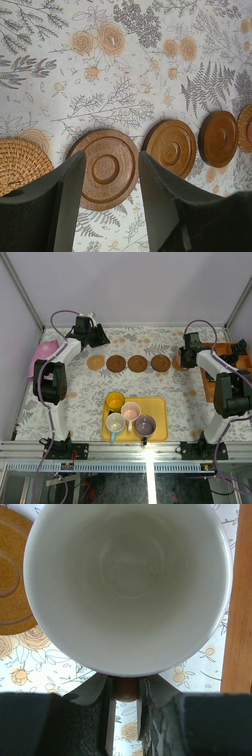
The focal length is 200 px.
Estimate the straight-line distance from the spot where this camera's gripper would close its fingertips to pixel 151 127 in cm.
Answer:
17.5

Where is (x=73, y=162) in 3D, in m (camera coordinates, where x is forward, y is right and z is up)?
(0.115, -0.030, -0.021)

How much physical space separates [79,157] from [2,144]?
5.02 inches

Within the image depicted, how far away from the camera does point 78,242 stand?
26.4 centimetres

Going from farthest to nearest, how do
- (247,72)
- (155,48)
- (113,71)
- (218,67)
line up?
(247,72) → (218,67) → (155,48) → (113,71)

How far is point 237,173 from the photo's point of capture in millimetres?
451

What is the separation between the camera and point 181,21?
0.334 m

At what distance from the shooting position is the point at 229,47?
40.4cm

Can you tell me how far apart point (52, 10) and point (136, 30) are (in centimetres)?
11.7

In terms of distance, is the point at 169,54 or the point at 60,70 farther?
the point at 169,54

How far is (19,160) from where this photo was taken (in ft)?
0.703

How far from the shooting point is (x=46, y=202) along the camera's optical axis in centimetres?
6.6

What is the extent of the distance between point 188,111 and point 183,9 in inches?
6.51

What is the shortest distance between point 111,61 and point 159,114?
11.2cm

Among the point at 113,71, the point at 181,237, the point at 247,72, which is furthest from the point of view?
the point at 247,72

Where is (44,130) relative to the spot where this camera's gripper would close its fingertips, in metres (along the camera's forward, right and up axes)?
(0.084, -0.083, 0.015)

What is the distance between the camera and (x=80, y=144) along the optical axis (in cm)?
24.6

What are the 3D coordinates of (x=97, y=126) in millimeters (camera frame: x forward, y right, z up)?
(268, -38, -1)

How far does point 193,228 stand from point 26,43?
237mm

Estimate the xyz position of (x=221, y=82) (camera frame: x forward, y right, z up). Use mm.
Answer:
(399, 183, 83)

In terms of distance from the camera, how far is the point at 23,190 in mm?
75

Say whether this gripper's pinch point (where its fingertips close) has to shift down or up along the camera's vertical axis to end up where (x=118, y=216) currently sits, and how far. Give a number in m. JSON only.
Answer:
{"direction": "down", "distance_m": 0.111}

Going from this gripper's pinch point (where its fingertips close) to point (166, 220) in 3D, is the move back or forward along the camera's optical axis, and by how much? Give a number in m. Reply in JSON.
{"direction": "back", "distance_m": 0.075}

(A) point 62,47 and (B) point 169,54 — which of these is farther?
(B) point 169,54

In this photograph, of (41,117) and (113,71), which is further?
(113,71)

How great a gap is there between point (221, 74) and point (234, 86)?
49 mm

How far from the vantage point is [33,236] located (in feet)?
0.194
